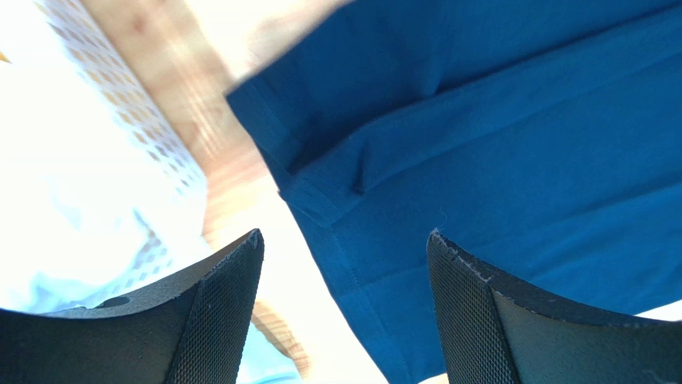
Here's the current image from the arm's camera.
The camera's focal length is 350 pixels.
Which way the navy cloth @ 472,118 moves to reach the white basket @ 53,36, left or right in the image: left.
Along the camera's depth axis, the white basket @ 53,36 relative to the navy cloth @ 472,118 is closer.
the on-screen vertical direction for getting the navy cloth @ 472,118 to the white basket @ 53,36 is up
